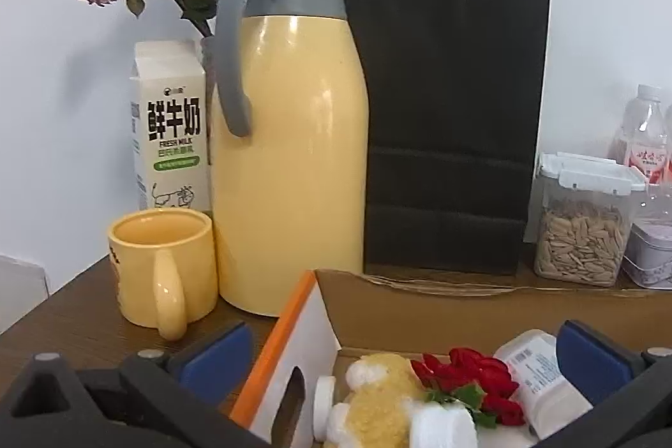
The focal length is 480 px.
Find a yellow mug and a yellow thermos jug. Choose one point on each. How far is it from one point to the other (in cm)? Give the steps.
Yellow mug: at (162, 251), depth ≈ 33.3 cm
Yellow thermos jug: at (290, 90), depth ≈ 34.8 cm
Offset in the image plane ≈ 15.8 cm
Depth offset = 34.8 - 33.3 = 1.5 cm
Straight-line distance = sqrt(offset in the image plane^2 + depth offset^2) = sqrt(15.8^2 + 1.5^2) = 15.9 cm
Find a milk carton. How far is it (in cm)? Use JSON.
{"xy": [170, 84], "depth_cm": 43.3}
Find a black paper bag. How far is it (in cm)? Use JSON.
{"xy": [449, 41], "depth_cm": 47.1}
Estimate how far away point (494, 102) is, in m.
0.48
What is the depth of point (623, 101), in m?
0.58
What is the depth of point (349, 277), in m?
0.33
